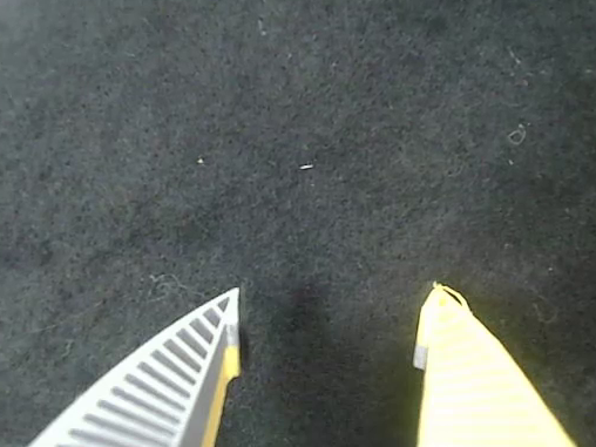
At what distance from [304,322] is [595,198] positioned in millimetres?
81

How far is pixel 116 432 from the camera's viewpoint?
0.276 feet

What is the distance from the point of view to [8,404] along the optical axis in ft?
0.459

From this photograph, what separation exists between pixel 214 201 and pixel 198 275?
0.066 feet

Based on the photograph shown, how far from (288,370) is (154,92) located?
8.1cm

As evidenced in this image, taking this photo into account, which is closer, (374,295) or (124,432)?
(124,432)

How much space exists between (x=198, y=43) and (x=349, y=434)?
110 millimetres

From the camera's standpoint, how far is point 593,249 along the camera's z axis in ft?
0.467

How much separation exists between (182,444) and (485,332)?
0.065m

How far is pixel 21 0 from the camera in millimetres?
137

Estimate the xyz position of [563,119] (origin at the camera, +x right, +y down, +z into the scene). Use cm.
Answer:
(6.8, -2.7, 14.1)

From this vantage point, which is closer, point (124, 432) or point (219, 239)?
point (124, 432)

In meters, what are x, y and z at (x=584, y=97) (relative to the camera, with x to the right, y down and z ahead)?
(0.073, -0.032, 0.141)

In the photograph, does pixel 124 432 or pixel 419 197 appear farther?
pixel 419 197

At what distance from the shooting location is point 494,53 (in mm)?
140

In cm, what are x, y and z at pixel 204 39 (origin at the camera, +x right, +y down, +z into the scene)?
(-2.4, -4.8, 13.8)

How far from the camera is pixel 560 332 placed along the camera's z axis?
0.468 feet

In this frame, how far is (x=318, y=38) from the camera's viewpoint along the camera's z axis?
13.9 centimetres

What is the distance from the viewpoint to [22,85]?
0.138 metres

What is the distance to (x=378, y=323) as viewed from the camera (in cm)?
14.1

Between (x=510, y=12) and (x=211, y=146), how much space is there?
0.084m
